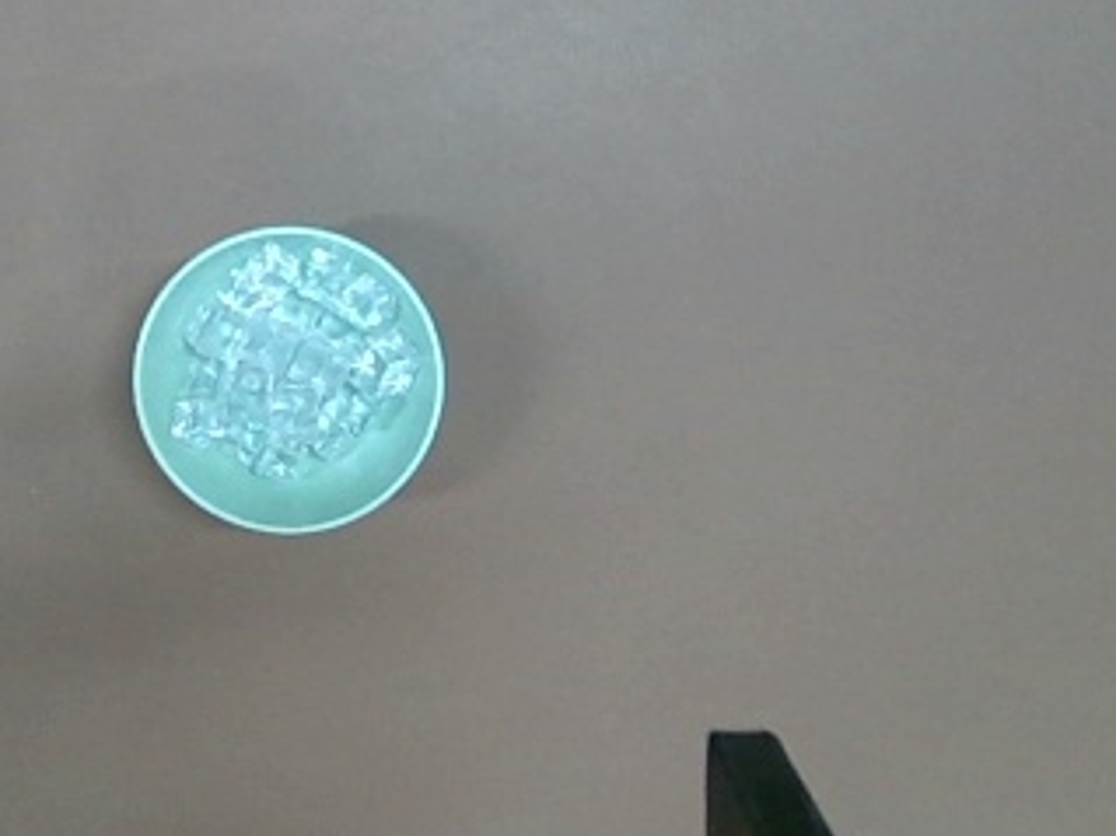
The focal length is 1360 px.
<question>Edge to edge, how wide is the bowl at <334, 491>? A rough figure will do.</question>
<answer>Close to 14 cm.</answer>
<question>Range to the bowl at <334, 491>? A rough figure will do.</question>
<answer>About 61 cm from the camera.</answer>
